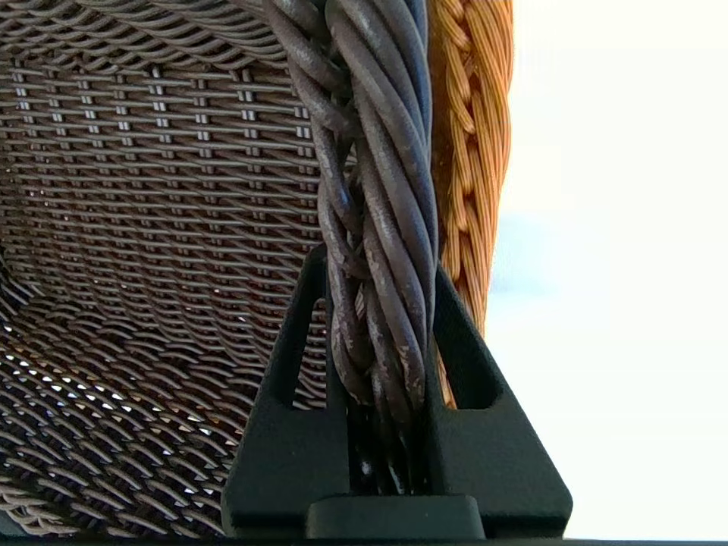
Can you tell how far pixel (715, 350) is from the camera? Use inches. about 9 in
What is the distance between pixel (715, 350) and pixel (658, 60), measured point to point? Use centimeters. about 13 cm
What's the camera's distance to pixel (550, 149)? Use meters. about 0.23 m
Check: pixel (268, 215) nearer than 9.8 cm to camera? nope
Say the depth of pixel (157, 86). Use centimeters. about 20 cm
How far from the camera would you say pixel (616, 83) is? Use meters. about 0.21 m
